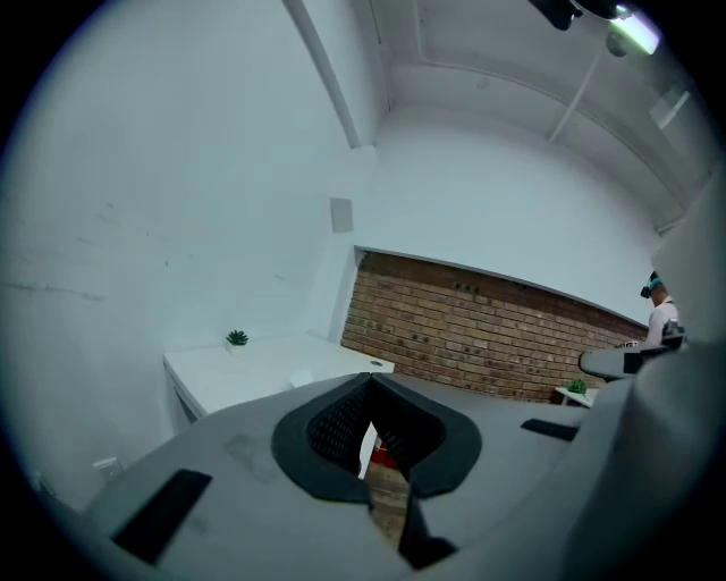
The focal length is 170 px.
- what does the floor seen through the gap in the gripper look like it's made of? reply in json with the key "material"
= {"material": "wood"}
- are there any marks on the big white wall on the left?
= yes, it has some dark scuffs and scratches on it.
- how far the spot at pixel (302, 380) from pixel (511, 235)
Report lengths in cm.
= 133.6
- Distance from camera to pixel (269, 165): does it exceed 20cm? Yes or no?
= Yes
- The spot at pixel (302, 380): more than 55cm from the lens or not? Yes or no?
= No
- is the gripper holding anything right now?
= no, the gripper doesn't seem to be holding anything.
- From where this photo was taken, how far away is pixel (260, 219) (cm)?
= 56.6
